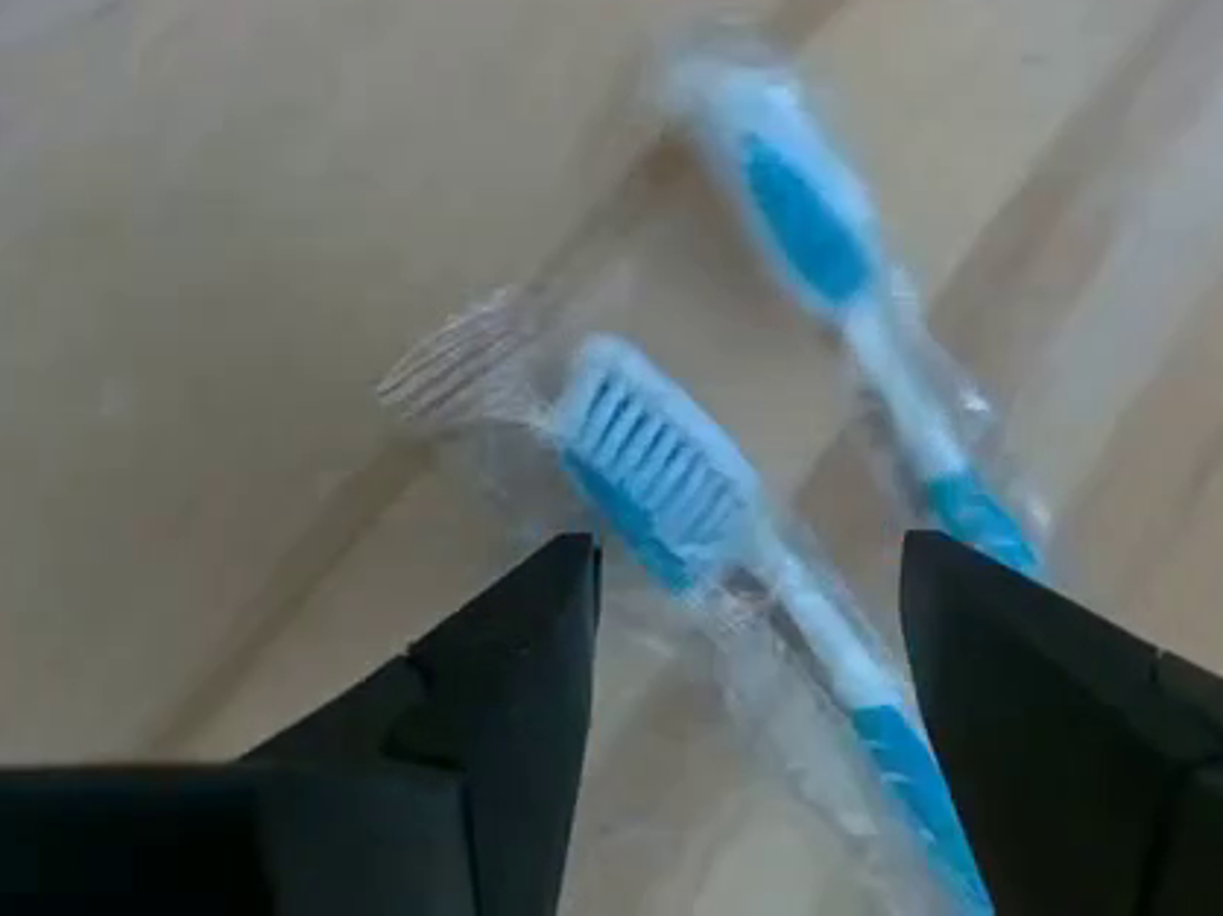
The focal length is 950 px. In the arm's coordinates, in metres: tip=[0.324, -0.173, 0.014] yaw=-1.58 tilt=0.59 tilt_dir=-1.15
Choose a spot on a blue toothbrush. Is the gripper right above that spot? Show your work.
Blue toothbrush: at (662, 475)
Going straight down, the gripper lands at: (712, 552)
Error right in the picture ≈ -0.007 m
Error up in the picture ≈ 0.010 m
Picture right, in the arm's axes = (cos(yaw), sin(yaw)) = (cos(-1.58), sin(-1.58)) = (-0.009, -1.000)
Picture up, in the arm's axes = (-sin(yaw), cos(yaw)) = (1.000, -0.009)
Move = error right * picture right + error up * picture up = -0.007 * (-0.009, -1.000) + 0.010 * (1.000, -0.009) = (0.010, 0.007) m
New position = tip + move = (0.324, -0.173) + (0.010, 0.007) = (0.334, -0.166) m
Length of the move = sqrt(0.010^2 + 0.007^2) = 0.012 m
Lined up (within 0.02 m)? 0.012 < 0.02, so yes
